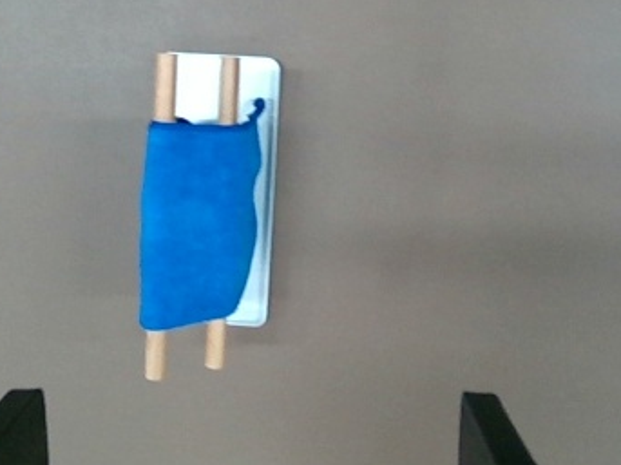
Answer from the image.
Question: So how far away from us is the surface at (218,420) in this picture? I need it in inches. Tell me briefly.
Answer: Estimated at 26.4 inches.

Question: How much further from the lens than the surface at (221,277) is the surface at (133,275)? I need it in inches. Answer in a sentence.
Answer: My estimate is 4.5 inches.

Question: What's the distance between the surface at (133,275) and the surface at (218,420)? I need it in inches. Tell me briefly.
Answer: Best guess: 6.2 inches.

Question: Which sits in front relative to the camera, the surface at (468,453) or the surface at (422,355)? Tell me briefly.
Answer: The surface at (468,453).

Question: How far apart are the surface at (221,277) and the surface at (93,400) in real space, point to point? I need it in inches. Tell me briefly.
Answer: 9.1 inches or so.

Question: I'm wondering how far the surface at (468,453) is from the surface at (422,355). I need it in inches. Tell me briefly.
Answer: Estimated: 19.5 inches.

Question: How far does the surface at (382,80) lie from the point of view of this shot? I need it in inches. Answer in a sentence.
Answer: It's roughly 23.8 inches from the lens.

